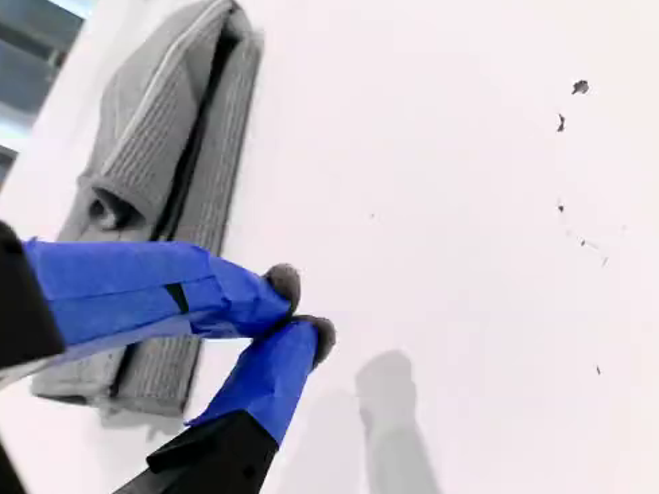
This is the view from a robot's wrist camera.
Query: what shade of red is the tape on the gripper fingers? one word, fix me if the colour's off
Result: Blue
Query: Which of pixel (594, 163) or pixel (491, 88) is the shorter distance from the camera?
Result: Pixel (594, 163)
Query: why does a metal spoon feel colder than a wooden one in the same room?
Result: Metal conducts heat away faster
Query: Give the depth of pixel (241, 253) relative to the camera. [centimeters] Roughly is fine.
Result: 22 cm
Query: What's the distance to pixel (492, 424) from the camera position? [centimeters] Roughly is fine.
Result: 12 cm
Query: depth of the towel at (170, 119)
[centimeters] Roughly is fine.
Result: 27 cm
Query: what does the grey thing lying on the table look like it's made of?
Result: It looks like a soft, ribbed knit fabric.
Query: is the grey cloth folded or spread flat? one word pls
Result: Folded
